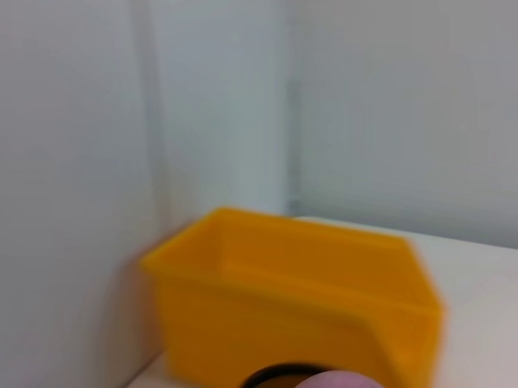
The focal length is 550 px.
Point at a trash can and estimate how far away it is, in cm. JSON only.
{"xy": [300, 302], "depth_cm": 37.7}
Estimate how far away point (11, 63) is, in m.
0.329
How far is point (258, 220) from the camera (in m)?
0.523
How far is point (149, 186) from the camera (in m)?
0.486
